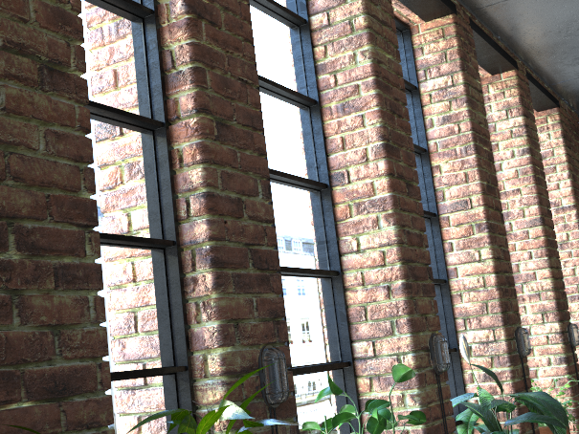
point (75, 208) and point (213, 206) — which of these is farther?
point (213, 206)

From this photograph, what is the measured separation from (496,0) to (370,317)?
7.46ft

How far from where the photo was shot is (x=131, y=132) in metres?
2.09

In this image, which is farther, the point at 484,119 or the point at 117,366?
the point at 484,119

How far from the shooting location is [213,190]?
2.13 meters

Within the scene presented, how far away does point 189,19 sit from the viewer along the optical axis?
2.17 metres

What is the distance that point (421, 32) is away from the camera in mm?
4482

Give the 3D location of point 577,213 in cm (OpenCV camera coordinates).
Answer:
(215, -3, 637)

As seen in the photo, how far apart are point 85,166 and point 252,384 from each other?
28.2 inches

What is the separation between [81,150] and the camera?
170 cm

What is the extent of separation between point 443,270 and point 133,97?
8.28ft

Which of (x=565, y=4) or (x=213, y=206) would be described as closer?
(x=213, y=206)

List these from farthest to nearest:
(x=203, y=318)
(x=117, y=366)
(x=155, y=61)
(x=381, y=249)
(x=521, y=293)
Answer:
(x=521, y=293), (x=381, y=249), (x=155, y=61), (x=203, y=318), (x=117, y=366)

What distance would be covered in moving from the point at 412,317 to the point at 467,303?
1.22 m

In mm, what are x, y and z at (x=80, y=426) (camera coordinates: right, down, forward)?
(-387, 390, 1560)

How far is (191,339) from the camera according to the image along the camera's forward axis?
207cm

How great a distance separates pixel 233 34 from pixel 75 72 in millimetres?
702

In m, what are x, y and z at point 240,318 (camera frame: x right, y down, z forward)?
(-0.12, 0.25, 2.10)

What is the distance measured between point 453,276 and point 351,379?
1.30 m

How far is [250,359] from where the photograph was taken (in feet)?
6.90

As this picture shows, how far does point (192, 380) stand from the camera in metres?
2.05

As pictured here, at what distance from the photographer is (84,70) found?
5.78ft

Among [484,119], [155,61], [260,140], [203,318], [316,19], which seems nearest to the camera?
[203,318]
